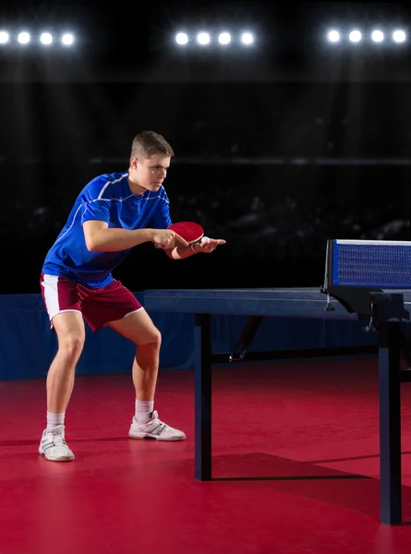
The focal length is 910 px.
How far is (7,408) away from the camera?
6281mm

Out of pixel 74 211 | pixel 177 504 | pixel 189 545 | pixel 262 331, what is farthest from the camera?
pixel 262 331

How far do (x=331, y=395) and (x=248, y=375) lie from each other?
4.61 feet

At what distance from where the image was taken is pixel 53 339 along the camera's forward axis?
7992mm

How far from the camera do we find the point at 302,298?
349 cm

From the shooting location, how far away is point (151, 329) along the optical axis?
4.84 m

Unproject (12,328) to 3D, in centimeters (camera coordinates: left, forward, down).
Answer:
(164, 777, 44)

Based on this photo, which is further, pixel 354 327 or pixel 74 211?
pixel 354 327

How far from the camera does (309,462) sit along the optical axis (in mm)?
4410

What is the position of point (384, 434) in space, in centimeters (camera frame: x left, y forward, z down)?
(-64, 325, 56)

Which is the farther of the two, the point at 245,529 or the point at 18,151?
the point at 18,151

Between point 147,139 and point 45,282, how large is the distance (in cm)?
91

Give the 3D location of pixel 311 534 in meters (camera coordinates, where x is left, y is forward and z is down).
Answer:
(-0.36, 3.13, 0.88)

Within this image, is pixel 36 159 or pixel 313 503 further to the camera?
pixel 36 159

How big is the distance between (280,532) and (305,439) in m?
1.88

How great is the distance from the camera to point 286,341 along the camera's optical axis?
9266 mm

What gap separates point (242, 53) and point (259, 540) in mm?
8099

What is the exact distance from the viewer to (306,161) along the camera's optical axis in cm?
1059

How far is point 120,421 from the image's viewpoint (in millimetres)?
5688

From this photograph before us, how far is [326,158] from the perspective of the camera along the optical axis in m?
10.6

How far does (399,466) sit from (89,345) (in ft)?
17.1

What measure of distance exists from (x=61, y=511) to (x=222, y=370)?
204 inches

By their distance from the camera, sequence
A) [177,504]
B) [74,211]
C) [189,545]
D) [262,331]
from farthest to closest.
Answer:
[262,331]
[74,211]
[177,504]
[189,545]
